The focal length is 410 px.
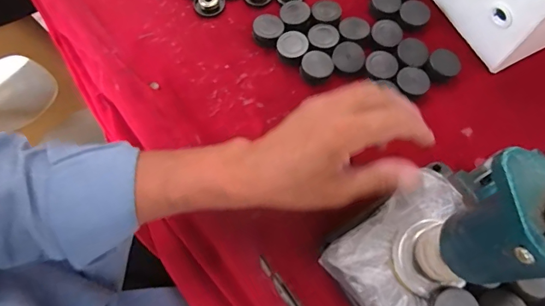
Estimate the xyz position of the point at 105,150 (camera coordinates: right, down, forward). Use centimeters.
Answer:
(-13.6, -0.3, 34.2)

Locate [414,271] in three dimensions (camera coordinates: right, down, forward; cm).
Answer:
(10.9, 9.0, 31.5)

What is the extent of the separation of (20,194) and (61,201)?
27 millimetres

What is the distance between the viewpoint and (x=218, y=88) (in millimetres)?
425

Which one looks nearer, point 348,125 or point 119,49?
point 348,125

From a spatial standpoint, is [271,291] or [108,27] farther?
[108,27]

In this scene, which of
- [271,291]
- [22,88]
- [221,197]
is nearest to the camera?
[221,197]

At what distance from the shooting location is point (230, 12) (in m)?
0.455

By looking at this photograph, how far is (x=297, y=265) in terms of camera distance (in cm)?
36.7

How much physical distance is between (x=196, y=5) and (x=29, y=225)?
277 millimetres

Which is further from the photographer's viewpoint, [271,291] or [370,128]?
[271,291]

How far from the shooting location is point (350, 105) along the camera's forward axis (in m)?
0.293

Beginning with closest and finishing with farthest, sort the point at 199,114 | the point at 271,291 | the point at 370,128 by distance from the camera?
the point at 370,128 → the point at 271,291 → the point at 199,114

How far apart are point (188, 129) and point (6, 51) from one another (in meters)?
0.633

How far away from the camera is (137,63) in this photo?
43.5 centimetres

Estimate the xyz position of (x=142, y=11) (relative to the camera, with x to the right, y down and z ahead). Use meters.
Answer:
(-0.145, -0.160, 0.456)

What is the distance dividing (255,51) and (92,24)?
184 millimetres

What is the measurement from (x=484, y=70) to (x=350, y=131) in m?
0.238

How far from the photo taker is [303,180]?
0.969ft

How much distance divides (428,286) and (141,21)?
0.387 m

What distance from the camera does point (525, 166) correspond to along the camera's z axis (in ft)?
0.577

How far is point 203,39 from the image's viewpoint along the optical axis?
0.447 m

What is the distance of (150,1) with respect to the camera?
0.460 m
